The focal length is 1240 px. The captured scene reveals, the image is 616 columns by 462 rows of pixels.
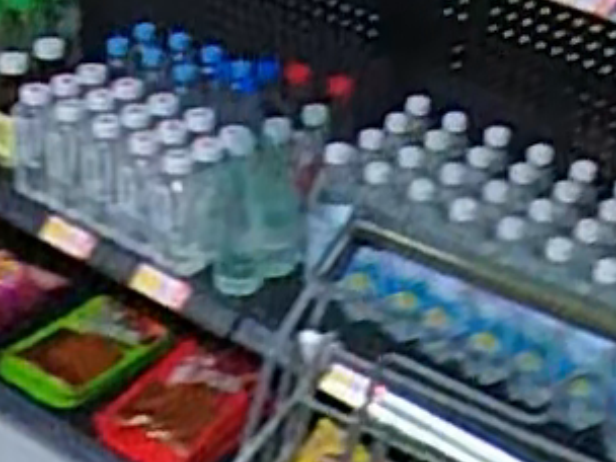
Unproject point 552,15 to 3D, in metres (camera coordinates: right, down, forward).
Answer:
(0.306, -0.271, 1.524)

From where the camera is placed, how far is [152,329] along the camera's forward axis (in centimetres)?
194.4

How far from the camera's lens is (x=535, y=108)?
5.168 ft

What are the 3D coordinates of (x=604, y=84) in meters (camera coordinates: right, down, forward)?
(0.373, -0.185, 1.522)

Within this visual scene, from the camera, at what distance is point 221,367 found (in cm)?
178.5

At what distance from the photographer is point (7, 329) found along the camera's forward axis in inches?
77.45

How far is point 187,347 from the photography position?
1802 millimetres

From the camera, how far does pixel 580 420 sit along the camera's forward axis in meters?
1.42

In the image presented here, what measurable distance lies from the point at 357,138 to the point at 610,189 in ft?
1.09

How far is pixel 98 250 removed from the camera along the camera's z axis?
5.676 ft

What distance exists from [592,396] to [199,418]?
1.957ft

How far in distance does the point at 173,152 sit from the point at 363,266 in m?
0.31

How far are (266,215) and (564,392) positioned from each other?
1.505 ft

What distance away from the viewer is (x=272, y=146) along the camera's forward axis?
161.2cm

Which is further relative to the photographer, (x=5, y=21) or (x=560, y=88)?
(x=5, y=21)

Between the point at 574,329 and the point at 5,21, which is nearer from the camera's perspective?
the point at 574,329

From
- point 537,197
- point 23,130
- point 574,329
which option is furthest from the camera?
point 23,130

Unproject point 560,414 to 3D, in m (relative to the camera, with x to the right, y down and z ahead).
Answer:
(0.293, 0.213, 1.423)

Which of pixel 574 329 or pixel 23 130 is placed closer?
pixel 574 329

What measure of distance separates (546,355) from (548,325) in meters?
0.04

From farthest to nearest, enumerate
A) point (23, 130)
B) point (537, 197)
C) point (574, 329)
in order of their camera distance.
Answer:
point (23, 130) → point (537, 197) → point (574, 329)

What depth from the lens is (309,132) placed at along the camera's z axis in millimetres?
1594

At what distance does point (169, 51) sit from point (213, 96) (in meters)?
0.10
